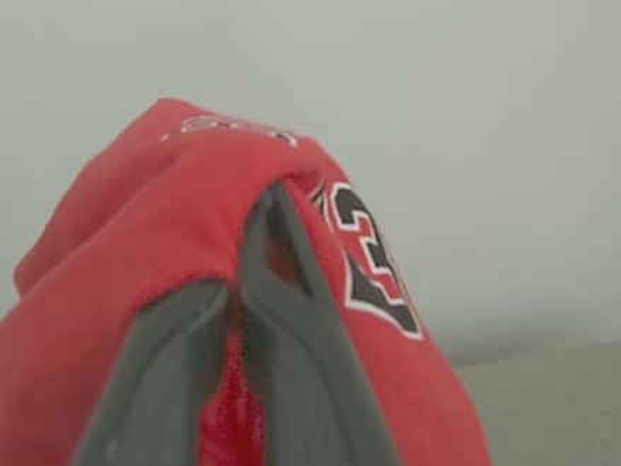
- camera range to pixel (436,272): 64.3 cm
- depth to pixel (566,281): 74.4 cm
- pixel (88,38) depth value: 35.6 cm
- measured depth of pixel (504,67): 50.6 cm
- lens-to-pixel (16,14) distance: 33.0 cm
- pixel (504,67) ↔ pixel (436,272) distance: 20.8 cm
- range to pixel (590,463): 52.3 cm
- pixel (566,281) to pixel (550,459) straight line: 27.2 cm
